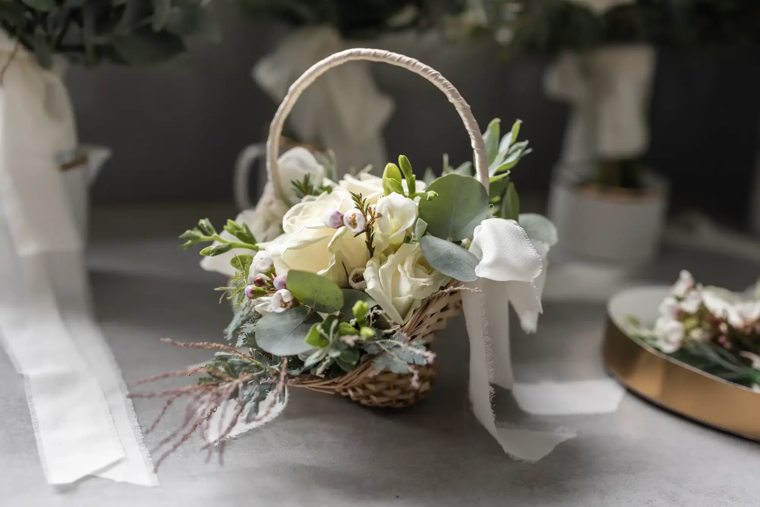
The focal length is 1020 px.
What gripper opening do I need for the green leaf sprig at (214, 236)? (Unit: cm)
2.5

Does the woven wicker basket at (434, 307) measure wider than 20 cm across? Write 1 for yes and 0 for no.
0

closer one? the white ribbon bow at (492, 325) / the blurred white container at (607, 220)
white ribbon bow

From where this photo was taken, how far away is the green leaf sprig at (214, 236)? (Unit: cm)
68.9

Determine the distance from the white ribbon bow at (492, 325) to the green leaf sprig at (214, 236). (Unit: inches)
8.0

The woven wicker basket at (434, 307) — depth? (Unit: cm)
66.6

